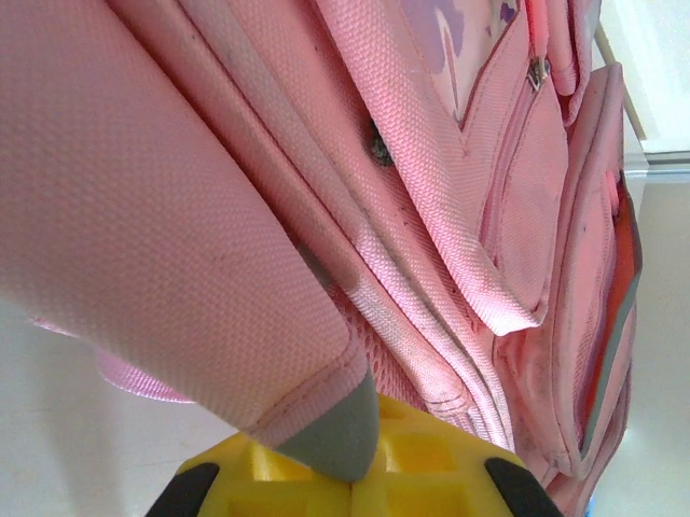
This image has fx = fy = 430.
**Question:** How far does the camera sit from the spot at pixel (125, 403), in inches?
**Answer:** approximately 5.9 in

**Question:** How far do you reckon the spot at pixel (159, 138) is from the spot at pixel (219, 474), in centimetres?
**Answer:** approximately 5.1 cm

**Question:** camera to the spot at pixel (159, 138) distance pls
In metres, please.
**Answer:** approximately 0.064 m

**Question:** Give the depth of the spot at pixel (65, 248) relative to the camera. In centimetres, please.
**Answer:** approximately 5.3 cm

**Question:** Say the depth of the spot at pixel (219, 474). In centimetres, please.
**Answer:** approximately 6.1 cm

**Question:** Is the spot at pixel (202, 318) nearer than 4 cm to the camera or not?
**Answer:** nope

